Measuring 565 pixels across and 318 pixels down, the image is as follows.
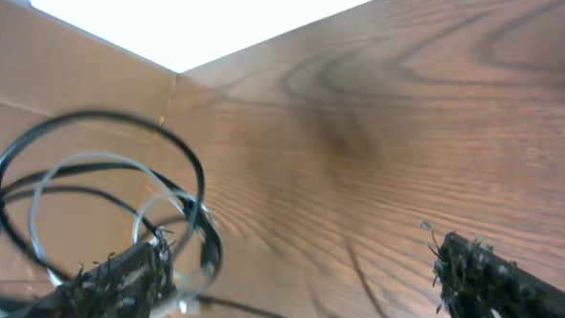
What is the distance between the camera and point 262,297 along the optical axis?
1.334 ft

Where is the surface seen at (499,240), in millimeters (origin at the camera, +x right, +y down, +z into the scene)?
(167, 63, 233)

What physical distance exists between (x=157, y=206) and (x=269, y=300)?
459mm

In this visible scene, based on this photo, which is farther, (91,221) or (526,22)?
(91,221)

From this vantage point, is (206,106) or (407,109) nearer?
(407,109)

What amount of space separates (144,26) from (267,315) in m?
0.617

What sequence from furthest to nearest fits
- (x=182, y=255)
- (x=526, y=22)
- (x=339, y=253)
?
(x=182, y=255)
(x=339, y=253)
(x=526, y=22)

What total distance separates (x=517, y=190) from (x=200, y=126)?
1.937ft

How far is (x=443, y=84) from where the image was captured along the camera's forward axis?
0.298 meters

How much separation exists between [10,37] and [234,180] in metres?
0.619

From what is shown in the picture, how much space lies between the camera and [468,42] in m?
0.291

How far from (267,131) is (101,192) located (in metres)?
0.568

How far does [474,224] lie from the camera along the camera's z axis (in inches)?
9.77

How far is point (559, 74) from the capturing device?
231 mm

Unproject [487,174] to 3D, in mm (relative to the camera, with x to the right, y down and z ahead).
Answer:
(169, 13, 251)

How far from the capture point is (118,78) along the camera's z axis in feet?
2.686

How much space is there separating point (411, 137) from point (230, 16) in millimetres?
385

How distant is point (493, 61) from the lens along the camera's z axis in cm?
26.9

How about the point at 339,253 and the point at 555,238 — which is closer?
the point at 555,238

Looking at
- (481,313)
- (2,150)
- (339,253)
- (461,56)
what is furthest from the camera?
(2,150)

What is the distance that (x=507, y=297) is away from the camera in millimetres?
62

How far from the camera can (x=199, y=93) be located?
74.1 cm

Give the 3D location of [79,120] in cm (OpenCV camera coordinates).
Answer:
(-50.8, -9.7, 77.6)
